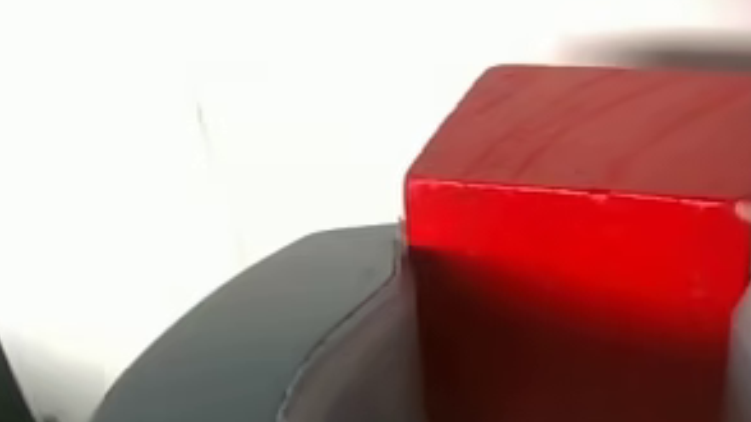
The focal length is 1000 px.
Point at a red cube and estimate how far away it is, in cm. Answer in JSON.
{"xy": [581, 198], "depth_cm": 10.8}
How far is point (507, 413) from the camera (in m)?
0.12
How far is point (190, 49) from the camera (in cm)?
21.4
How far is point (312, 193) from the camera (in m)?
0.22
